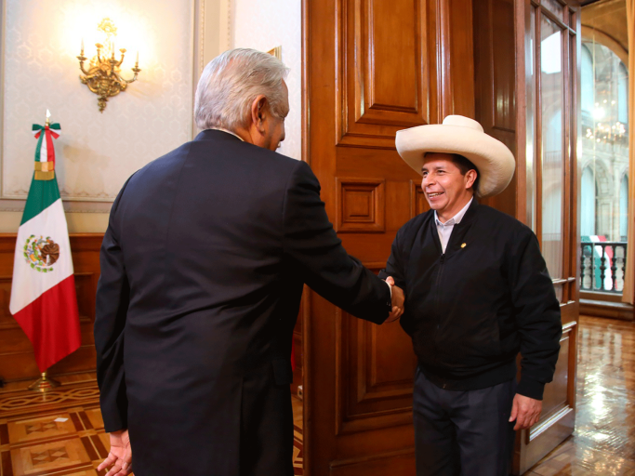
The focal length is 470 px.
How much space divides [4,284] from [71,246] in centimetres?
53

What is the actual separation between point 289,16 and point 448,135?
8.17 feet

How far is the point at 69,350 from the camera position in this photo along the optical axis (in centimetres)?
368

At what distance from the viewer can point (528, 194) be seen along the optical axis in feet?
7.23

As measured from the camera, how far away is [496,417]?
4.36ft

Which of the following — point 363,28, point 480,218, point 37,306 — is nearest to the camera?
point 480,218

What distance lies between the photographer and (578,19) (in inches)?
107

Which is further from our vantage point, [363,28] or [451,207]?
[363,28]

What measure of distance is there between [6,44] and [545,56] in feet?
12.6

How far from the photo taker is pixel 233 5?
4.41 m

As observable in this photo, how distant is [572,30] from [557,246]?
125 centimetres

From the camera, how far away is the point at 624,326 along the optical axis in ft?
19.4

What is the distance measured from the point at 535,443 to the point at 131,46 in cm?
422

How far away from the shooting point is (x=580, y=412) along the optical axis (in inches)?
119

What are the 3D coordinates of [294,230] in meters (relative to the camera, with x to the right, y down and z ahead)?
(-0.05, -0.02, 0.96)

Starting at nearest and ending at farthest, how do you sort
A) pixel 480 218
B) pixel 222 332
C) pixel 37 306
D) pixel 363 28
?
pixel 222 332
pixel 480 218
pixel 363 28
pixel 37 306

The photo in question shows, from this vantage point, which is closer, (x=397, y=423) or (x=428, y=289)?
(x=428, y=289)

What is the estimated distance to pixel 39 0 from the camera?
3836 millimetres

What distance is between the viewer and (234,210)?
3.04 ft

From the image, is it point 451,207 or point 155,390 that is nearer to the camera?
point 155,390

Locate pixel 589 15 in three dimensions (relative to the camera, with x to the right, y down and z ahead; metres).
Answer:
(4.99, -4.08, 8.56)

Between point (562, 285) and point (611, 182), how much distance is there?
29.1ft

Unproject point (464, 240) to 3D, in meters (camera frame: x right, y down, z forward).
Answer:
(0.44, 0.01, 1.42)
